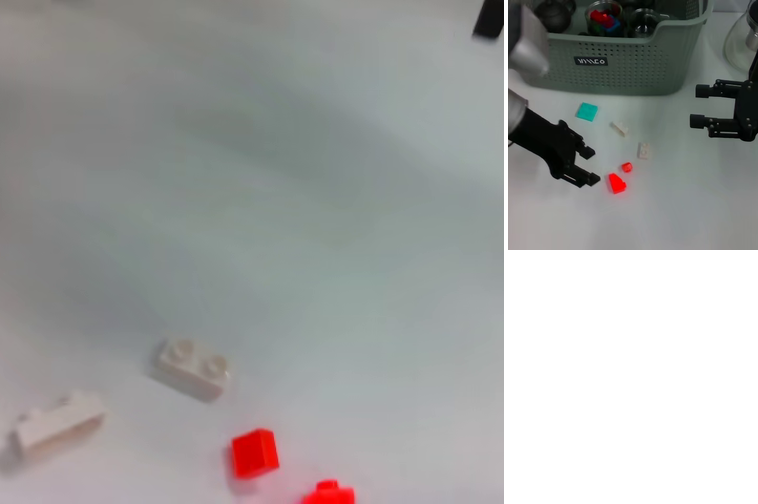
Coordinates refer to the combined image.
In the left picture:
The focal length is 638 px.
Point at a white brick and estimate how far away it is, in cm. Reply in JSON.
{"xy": [192, 367], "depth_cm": 27.5}
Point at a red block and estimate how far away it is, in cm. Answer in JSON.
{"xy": [255, 453], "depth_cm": 26.0}
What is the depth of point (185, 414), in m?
0.273
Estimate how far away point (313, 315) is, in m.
0.320
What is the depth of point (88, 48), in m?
0.385
